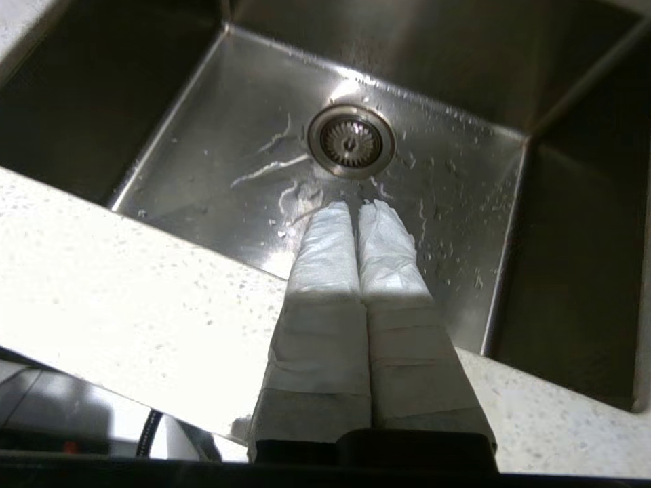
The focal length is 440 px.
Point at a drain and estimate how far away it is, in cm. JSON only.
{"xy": [350, 141], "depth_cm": 59.6}
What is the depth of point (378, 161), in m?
0.586
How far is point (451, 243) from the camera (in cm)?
54.5
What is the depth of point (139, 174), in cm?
54.9
